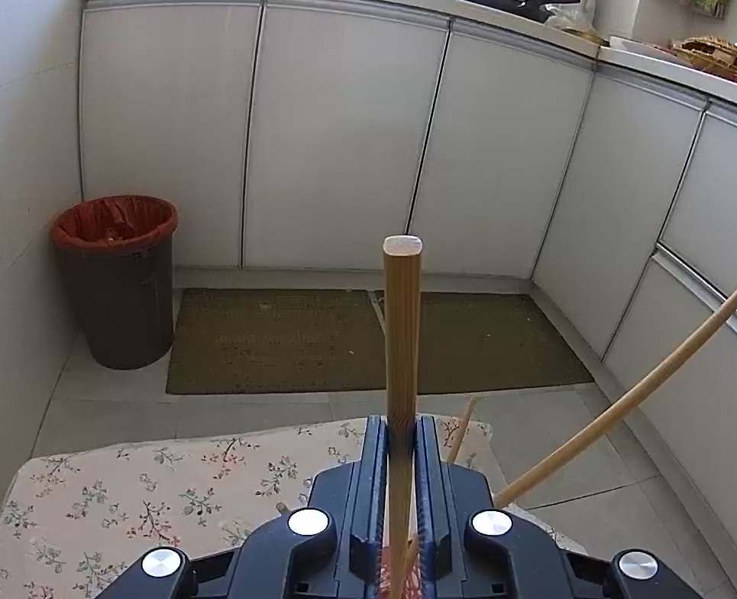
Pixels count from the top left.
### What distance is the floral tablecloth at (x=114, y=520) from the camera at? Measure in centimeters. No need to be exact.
About 37 centimetres from the camera.

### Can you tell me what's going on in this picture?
A dark gripper holds a wooden stick above a flower-patterned cloth, with pale cabinets, a bin and mats on the floor beyond.

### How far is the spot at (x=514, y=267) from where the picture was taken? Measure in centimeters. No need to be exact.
Roughly 130 centimetres from the viewpoint.

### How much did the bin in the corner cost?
The photo doesn't show what the bin cost.

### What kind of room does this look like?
A kitchen with a tiled floor

